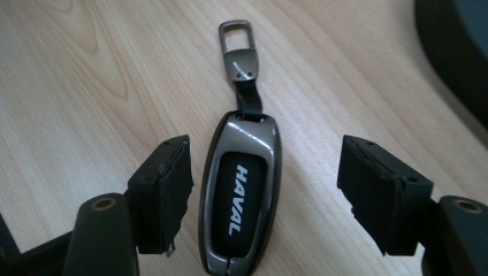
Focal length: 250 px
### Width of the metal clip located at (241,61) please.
2.0 cm

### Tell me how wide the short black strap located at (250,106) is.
1.2 cm

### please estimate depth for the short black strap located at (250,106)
13.8 cm

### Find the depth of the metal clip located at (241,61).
15.0 cm

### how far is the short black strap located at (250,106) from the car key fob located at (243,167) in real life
3.4 cm

